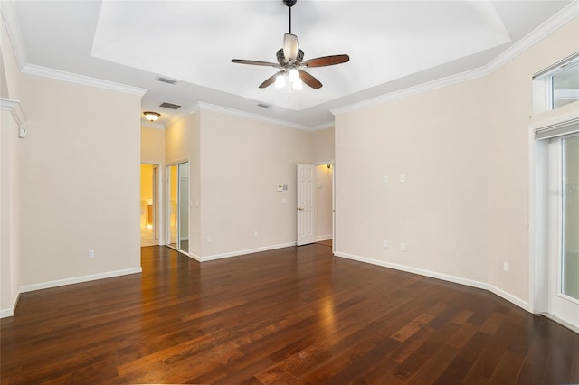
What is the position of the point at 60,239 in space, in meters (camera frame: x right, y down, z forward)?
(-3.39, 0.70, 4.00)

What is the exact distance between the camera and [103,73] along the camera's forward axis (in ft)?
13.3

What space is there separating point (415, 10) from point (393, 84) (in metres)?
1.24

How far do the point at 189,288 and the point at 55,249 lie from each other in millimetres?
2062

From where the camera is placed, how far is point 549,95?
3.06 m

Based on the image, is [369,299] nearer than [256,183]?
Yes

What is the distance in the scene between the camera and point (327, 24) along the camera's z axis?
12.0 ft

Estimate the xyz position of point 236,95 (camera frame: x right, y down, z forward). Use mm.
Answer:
(-978, -1798, 5004)

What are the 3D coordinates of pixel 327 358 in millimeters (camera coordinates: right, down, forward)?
(312, 1381, 2252)

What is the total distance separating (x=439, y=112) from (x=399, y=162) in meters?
0.98

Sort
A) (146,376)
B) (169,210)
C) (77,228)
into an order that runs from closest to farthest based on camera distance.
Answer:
(146,376) → (77,228) → (169,210)

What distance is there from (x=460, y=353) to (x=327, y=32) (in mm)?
4034

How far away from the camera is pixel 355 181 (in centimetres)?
550

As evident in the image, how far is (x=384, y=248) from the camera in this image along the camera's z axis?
5.01 metres

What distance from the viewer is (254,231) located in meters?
6.20

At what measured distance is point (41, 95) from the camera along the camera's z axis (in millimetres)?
3895

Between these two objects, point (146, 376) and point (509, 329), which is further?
point (509, 329)

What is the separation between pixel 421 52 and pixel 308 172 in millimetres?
3872

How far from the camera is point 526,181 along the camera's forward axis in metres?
3.21

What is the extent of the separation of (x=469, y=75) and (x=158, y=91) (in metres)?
5.01

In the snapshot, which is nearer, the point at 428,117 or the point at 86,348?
the point at 86,348

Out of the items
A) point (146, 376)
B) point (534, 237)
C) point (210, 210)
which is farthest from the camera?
point (210, 210)

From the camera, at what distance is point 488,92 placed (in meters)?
3.81
